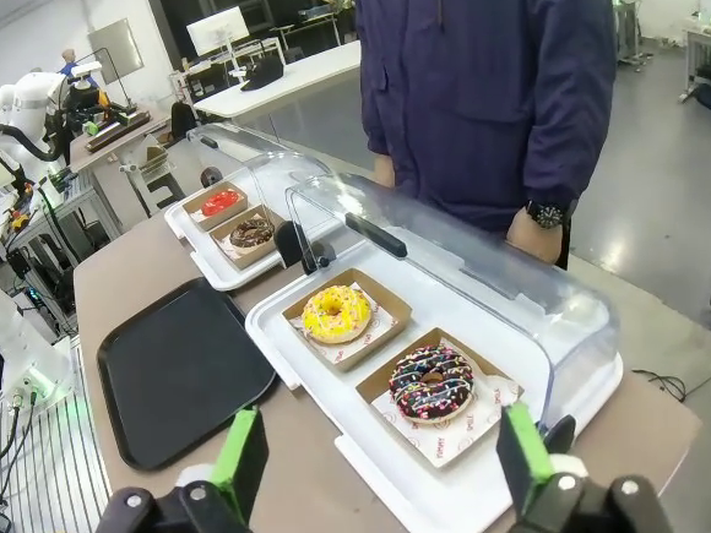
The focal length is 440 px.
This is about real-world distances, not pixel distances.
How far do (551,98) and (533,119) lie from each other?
0.176 feet

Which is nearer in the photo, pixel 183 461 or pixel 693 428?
pixel 693 428

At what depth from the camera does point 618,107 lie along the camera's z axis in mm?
2670

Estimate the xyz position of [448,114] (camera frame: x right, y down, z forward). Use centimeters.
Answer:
(13.0, -21.5, 59.0)

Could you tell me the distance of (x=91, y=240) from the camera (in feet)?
6.889

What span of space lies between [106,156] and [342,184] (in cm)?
164.8

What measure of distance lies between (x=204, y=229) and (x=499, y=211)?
0.615 m

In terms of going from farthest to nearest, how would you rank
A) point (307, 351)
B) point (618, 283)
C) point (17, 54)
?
point (17, 54), point (618, 283), point (307, 351)

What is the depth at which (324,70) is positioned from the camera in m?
1.993

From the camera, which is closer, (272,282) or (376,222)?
(376,222)

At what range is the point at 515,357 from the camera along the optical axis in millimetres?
497

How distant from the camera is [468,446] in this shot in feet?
1.357

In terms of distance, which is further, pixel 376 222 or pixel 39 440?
pixel 39 440

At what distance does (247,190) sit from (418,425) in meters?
0.739

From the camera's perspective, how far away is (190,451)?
0.501m

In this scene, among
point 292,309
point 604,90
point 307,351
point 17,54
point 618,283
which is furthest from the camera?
point 17,54

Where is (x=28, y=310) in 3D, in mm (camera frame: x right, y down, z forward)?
(-1651, 208, 1792)

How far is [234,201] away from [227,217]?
43mm

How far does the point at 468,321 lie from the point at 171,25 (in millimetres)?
5369

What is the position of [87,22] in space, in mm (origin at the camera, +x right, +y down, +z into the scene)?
(-3115, -2852, 3898)

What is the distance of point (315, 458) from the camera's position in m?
0.460

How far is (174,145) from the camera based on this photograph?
3.279 metres

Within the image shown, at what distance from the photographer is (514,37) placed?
0.470 metres
